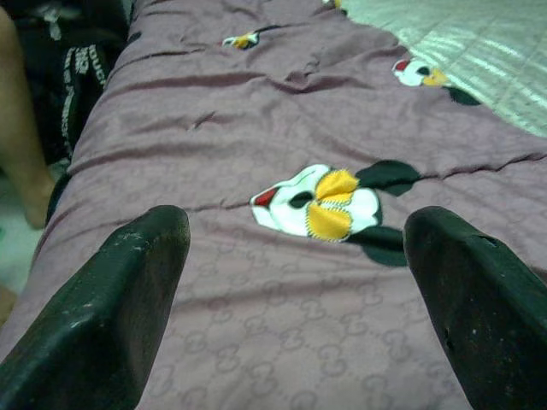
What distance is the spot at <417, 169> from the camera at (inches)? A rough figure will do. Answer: 11 inches
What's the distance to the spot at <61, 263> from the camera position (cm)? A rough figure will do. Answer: 26 centimetres
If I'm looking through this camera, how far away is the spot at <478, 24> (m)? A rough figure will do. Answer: 0.71 metres
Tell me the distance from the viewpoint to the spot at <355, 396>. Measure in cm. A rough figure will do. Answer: 16 centimetres
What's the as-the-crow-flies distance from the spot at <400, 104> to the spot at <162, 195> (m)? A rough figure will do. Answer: 0.27 metres
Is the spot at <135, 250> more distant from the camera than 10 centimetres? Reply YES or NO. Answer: NO
